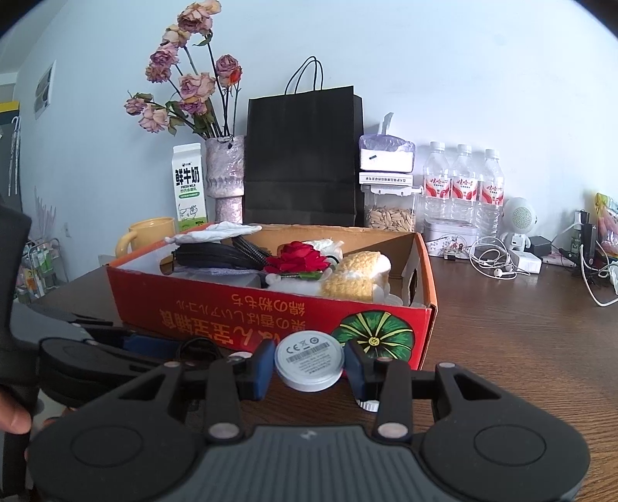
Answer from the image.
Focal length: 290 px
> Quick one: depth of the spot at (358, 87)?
21.8 inches
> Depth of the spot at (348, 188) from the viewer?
21.3 inches
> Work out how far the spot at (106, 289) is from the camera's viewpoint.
15.0 inches
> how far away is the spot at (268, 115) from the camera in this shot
21.9 inches
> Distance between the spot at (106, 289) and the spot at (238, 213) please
14.7 inches
